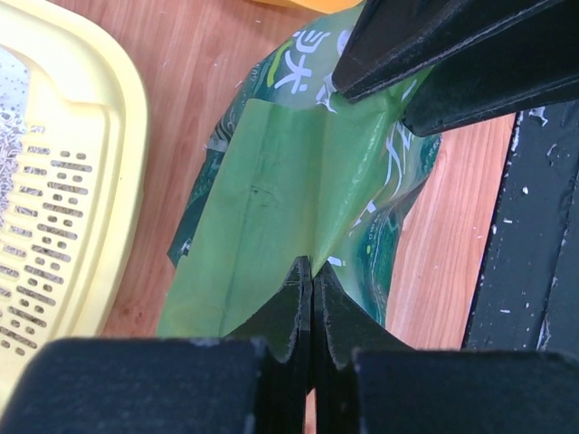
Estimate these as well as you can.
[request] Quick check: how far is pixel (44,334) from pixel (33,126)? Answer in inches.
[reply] approx. 4.7 inches
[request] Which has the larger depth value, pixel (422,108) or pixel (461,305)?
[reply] pixel (461,305)
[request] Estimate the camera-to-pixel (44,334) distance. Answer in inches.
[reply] approx. 9.0 inches
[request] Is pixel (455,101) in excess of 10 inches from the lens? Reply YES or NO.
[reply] NO
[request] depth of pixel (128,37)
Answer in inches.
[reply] approx. 12.7 inches
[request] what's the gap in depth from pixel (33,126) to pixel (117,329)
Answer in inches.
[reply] approx. 3.3 inches
